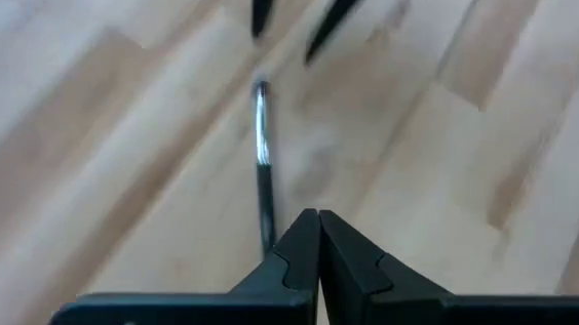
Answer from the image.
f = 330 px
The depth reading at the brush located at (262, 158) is 7.5 inches.
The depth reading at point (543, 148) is 8.3 inches.
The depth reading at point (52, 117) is 7.2 inches.
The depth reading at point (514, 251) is 7.6 inches.
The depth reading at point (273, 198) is 7.3 inches.
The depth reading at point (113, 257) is 6.7 inches.
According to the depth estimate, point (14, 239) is 6.6 inches from the camera.
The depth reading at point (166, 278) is 6.7 inches.
